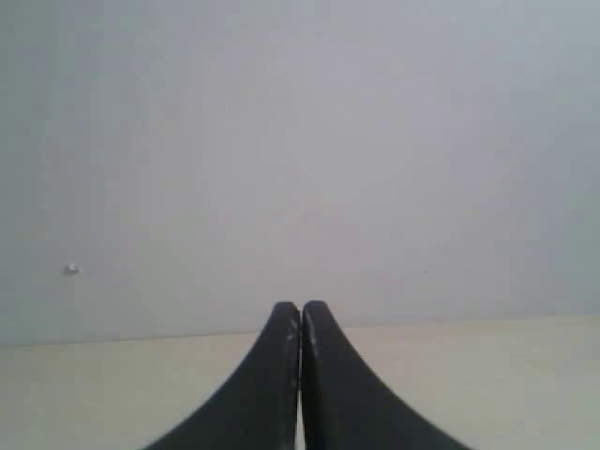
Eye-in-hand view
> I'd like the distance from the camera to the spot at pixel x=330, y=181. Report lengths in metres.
0.664 m
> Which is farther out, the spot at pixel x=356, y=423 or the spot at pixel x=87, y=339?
the spot at pixel x=87, y=339
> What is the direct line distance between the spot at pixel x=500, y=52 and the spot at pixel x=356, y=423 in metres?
0.639 m
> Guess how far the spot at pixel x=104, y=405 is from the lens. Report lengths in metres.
0.568 m
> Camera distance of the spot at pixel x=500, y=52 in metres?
0.606 m
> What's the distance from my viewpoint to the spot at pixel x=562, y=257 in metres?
0.656 m
